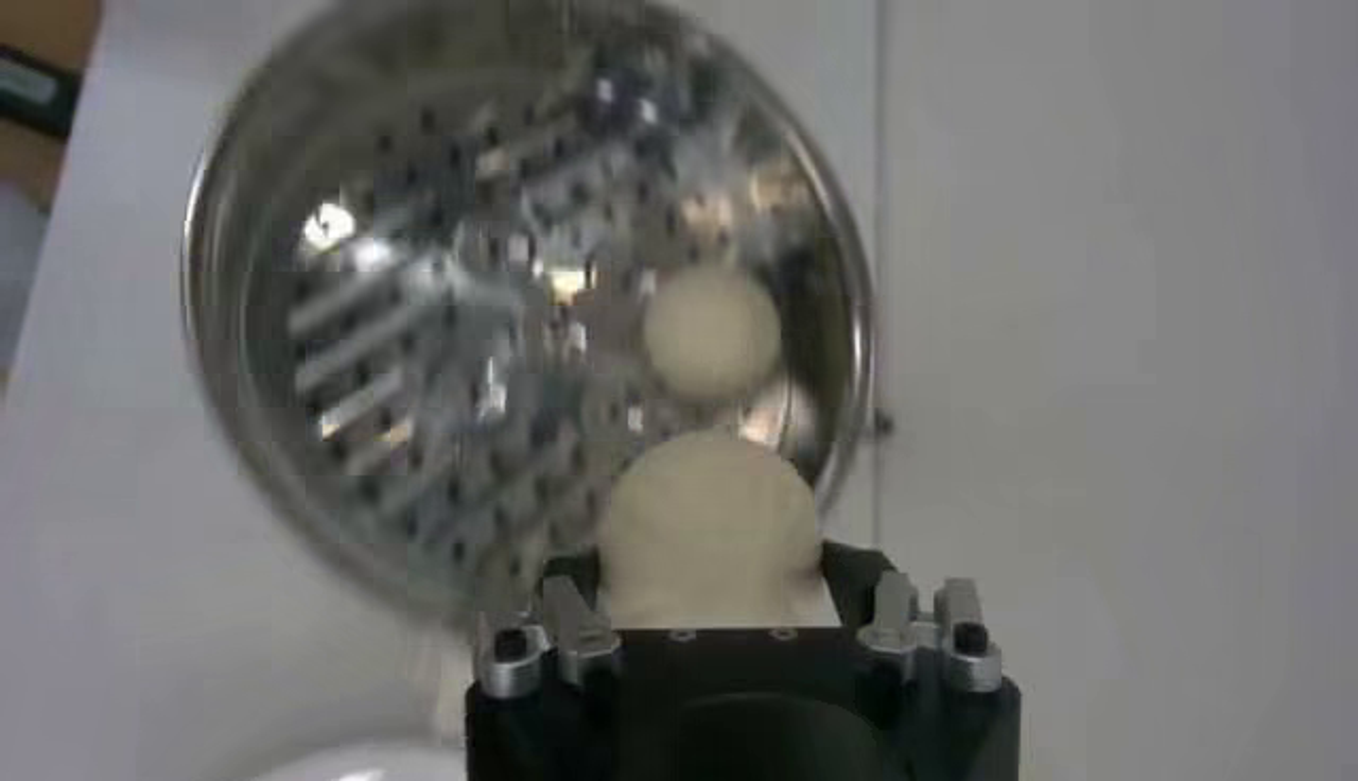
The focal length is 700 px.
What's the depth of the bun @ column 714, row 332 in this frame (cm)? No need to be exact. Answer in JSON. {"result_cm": 36}
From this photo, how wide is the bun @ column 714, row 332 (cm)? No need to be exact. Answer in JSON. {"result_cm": 7}
